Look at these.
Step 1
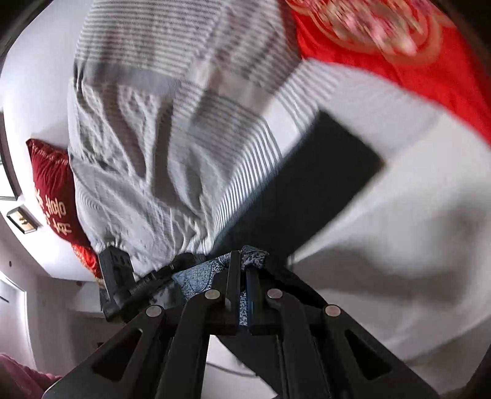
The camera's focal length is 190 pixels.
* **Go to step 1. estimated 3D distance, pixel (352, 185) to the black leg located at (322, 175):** 4.6 centimeters
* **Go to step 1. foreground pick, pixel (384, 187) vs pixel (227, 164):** pixel (384, 187)
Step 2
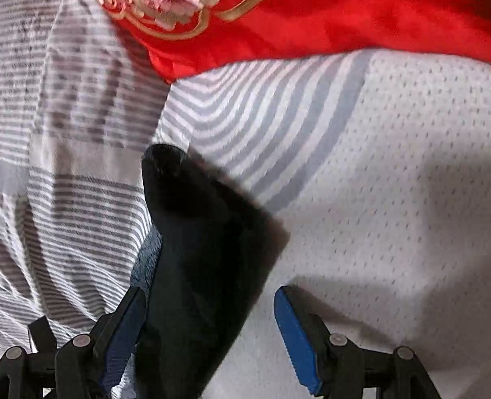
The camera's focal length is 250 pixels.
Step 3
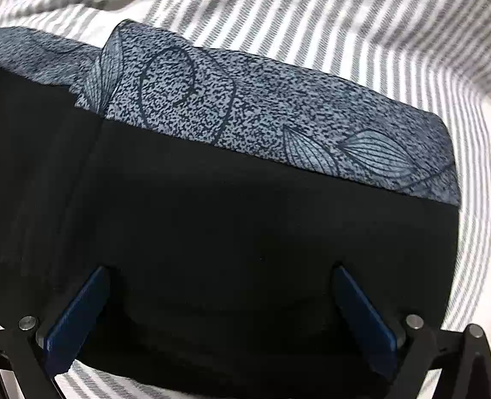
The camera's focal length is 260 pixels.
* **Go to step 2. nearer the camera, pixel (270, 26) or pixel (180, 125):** pixel (270, 26)
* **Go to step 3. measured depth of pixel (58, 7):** 16.0 centimeters
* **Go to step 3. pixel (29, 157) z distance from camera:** 12.5 centimeters
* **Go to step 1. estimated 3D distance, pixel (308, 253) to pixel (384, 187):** 11.4 centimeters
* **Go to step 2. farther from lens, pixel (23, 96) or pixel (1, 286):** pixel (1, 286)
